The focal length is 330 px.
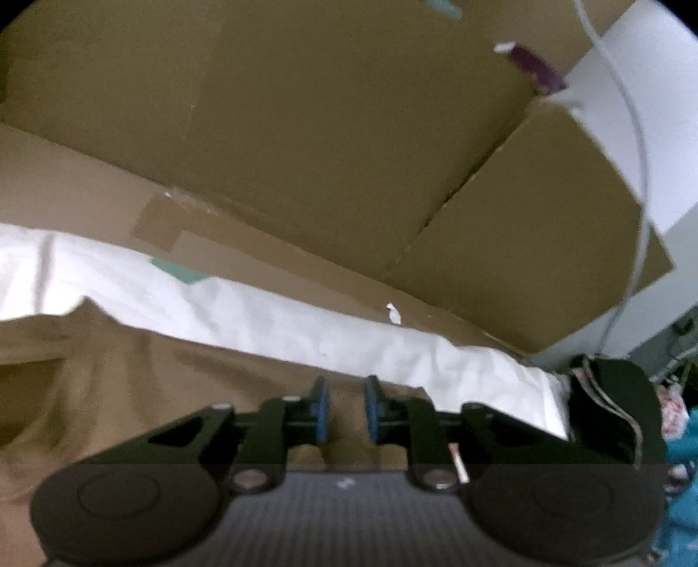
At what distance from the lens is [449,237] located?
0.865 feet

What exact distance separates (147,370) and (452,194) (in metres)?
0.235

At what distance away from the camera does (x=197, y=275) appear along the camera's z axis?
0.622 ft

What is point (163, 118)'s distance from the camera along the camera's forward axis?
221mm

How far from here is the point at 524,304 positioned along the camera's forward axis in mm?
298

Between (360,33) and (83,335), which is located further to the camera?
(360,33)

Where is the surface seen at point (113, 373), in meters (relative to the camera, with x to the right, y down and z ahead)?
(-0.109, 0.040, 0.115)

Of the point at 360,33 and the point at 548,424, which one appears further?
the point at 548,424

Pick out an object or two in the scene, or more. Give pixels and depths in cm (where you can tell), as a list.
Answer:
- grey cable (644, 174)
- brown garment (130, 392): 11.6 cm
- white sheet (261, 314): 19.0 cm

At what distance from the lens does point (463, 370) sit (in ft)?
0.771

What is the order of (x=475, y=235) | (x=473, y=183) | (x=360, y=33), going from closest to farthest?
(x=360, y=33) < (x=473, y=183) < (x=475, y=235)

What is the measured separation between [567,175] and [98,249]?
328 mm

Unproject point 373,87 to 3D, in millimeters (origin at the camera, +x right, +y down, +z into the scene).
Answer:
(17, -136, 192)

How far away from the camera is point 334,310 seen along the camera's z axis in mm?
247

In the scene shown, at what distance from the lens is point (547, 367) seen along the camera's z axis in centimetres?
34.0

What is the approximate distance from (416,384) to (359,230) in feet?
0.451

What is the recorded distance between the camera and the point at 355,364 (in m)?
0.199

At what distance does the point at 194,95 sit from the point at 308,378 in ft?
0.767
